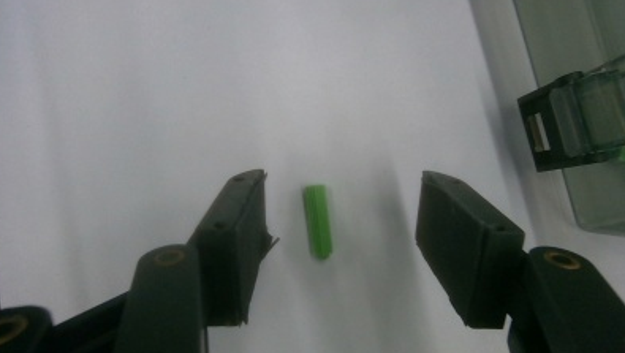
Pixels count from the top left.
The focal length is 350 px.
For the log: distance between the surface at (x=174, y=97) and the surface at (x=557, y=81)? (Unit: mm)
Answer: 123
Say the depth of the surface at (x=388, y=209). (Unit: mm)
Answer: 121
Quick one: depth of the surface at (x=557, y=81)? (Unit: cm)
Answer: 10.0
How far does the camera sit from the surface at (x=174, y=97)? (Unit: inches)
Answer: 4.8
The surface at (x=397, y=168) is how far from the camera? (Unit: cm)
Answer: 12.2
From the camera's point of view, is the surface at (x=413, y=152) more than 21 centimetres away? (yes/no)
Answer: No
